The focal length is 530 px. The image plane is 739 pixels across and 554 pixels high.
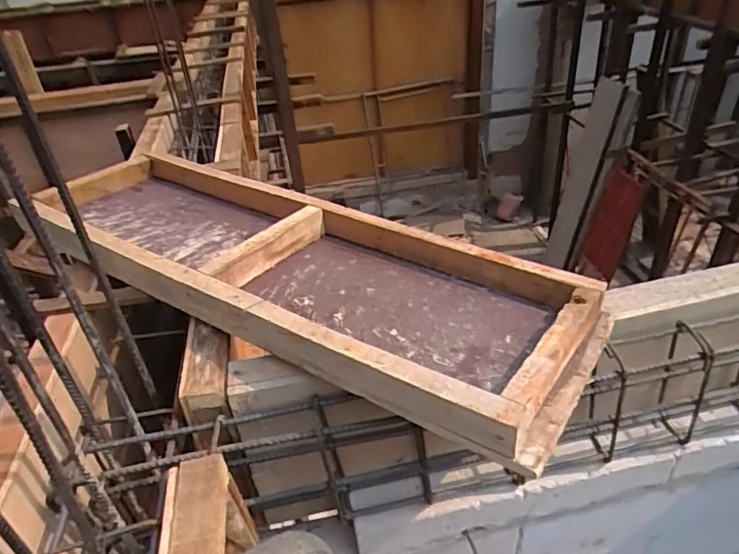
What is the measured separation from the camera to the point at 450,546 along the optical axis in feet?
3.264

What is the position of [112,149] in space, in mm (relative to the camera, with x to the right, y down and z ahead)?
(-1052, -520, 2169)

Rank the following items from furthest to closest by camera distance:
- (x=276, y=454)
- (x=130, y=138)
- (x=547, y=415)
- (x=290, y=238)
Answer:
1. (x=130, y=138)
2. (x=290, y=238)
3. (x=276, y=454)
4. (x=547, y=415)

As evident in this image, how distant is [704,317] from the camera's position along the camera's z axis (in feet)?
2.994

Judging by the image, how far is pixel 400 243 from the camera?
102.8cm

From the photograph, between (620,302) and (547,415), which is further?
(620,302)

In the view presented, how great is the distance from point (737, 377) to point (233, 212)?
1107 mm

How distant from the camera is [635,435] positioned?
3.371ft

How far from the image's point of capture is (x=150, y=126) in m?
1.978

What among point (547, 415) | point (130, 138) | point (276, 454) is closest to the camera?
point (547, 415)

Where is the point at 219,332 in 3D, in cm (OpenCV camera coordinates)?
(-26.1, 9.7, 92.2)

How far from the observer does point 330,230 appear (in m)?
1.098

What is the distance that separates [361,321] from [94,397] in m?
0.542

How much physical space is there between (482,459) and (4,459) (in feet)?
2.524

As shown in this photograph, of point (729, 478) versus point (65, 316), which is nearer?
point (65, 316)

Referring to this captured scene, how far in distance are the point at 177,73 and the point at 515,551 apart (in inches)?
84.25

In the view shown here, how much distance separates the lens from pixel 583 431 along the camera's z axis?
1019 mm

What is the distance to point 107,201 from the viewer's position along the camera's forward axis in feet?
4.174

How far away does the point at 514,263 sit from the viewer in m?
0.911

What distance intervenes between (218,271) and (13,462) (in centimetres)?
39.7

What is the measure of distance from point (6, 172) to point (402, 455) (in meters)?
0.692

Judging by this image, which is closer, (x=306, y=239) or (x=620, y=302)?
(x=620, y=302)

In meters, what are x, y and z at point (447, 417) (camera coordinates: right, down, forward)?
(0.097, 0.175, 0.660)
